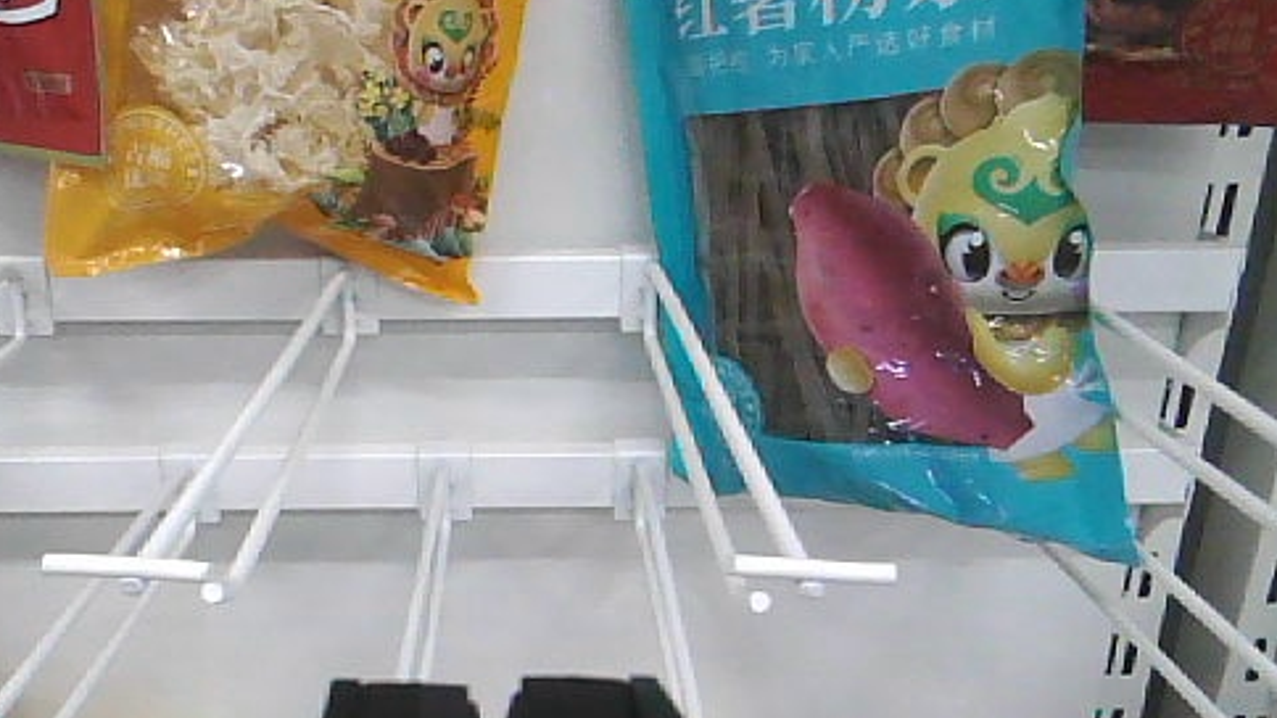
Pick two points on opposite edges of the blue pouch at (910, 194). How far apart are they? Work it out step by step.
Real span ≈ 17.0 cm
Opposite edges: (655, 214), (1071, 183)
Apparent span = √((1071 - 655)² + (214 - 183)²) = 417 px
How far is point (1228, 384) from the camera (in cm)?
66.1
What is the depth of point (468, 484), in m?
0.629
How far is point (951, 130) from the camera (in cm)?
47.0
